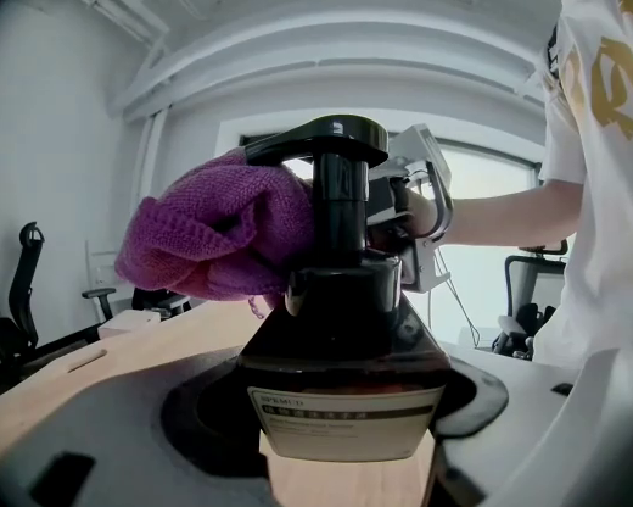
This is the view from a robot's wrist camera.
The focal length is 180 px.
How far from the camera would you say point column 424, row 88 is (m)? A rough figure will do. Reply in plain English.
Point column 424, row 88 is at a depth of 0.79 m.
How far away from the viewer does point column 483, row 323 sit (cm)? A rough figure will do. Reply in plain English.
Along the camera's viewing axis, point column 483, row 323 is 110 cm out.
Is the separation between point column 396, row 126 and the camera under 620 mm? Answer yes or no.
No
